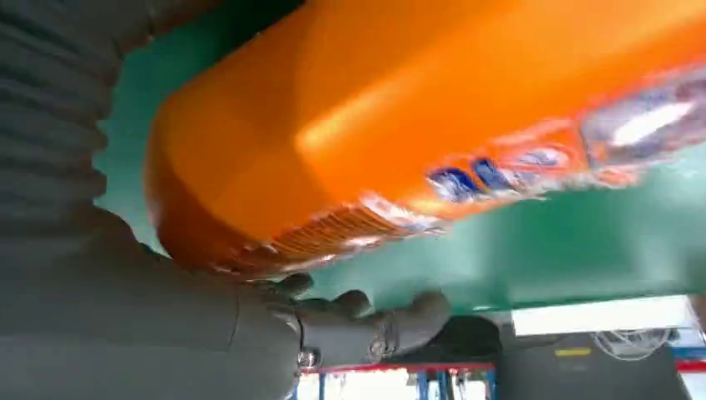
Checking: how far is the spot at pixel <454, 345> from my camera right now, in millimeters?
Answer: Relative to the camera, the spot at pixel <454, 345> sits at a depth of 782 millimeters.
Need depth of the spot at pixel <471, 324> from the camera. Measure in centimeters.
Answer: From the viewpoint of this photo, the spot at pixel <471, 324> is 80.6 centimeters away.
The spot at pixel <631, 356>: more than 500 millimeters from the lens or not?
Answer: yep
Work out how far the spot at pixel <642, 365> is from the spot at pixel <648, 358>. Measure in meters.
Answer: distance from the spot at pixel <642, 365> to the spot at pixel <648, 358> is roughly 0.019 meters
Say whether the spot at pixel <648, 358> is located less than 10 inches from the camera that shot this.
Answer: nope
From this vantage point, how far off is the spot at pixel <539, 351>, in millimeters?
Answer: The distance between the lens and the spot at pixel <539, 351> is 832 millimeters.
